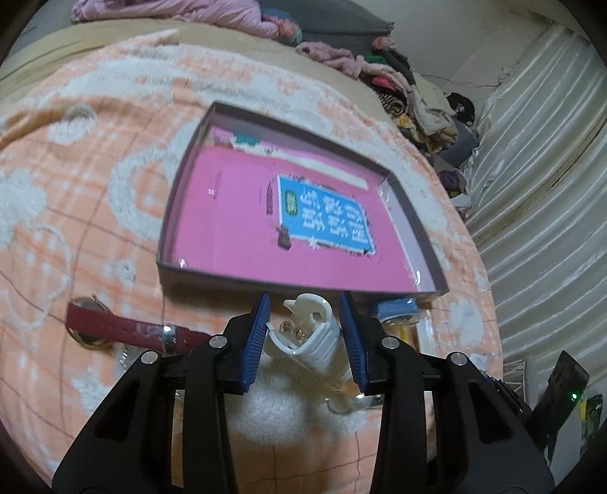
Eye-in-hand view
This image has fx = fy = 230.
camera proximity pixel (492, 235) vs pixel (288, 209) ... Pixel (288, 209).
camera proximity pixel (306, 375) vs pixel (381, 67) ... Pixel (306, 375).
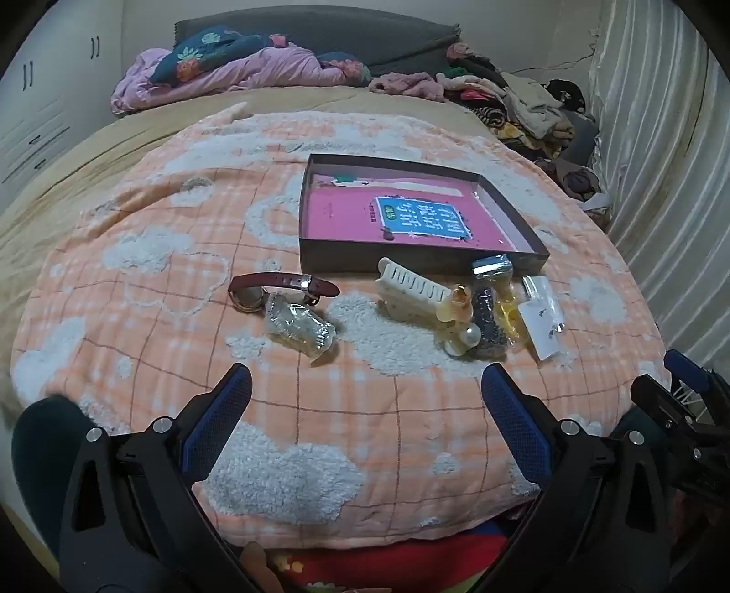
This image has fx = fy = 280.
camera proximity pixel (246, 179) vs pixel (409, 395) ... Pixel (409, 395).
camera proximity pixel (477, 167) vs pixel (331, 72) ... Pixel (477, 167).
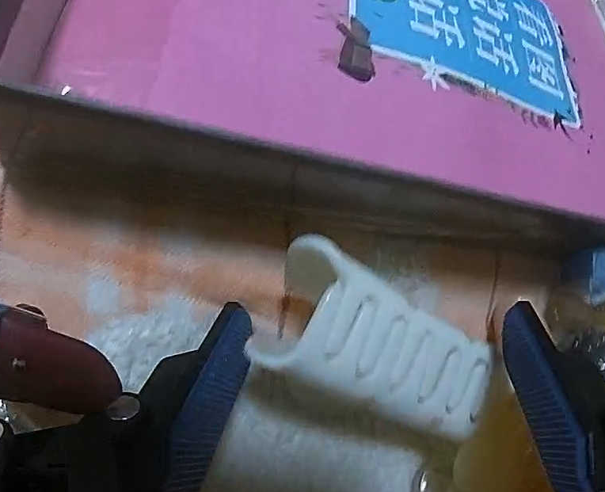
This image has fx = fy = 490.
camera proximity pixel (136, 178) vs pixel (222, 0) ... Pixel (136, 178).
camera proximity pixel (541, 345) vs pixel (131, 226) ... Pixel (541, 345).
